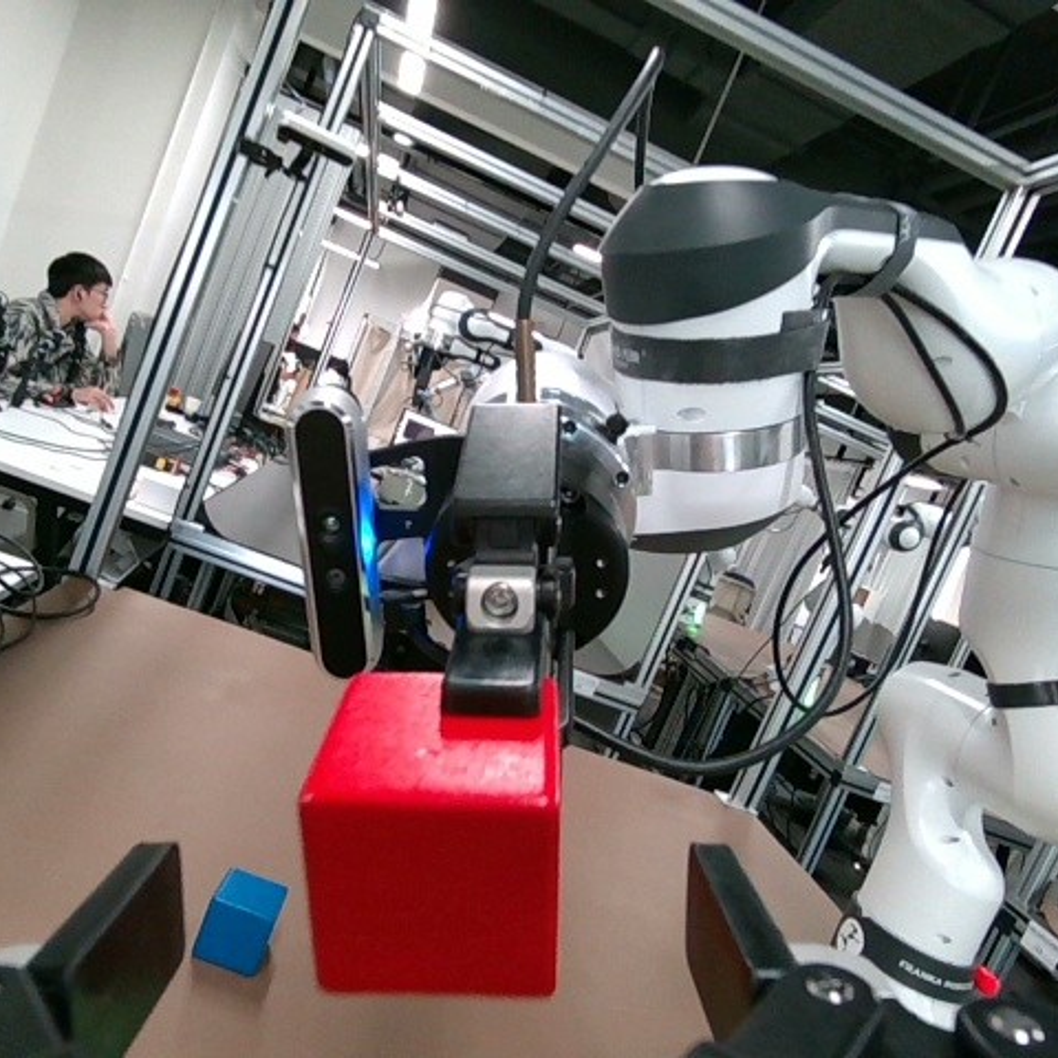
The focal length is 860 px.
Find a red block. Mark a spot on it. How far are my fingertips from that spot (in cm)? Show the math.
Where the fingertips would meet: pixel (438, 861), depth ≈ 16.4 cm
Red block: pixel (428, 810), depth ≈ 16.0 cm
Ahead = object depth − fingertip depth = 16.0 − 16.4 = -0.4 cm
Right of the fingertips ≈ -0.2 cm
Down from the fingertips ≈ -1.1 cm
Total distance = √(ahead² + right² + down²) = √((-0.4)² + (-0.2)² + (-1.1)²) = 1.2 cm
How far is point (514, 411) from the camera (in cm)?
27.2
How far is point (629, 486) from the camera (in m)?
0.347
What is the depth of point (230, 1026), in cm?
58.9
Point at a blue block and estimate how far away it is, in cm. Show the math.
Location: (247, 904)
Opposite edges: (208, 910), (269, 932)
Size in the image = √((269 − 208)² + (932 − 910)²) = 65 px
True size ≈ 4.8 cm
Depth = focal length × true size / size in the image = 860 × 4.8 / 65 = 63.5 cm
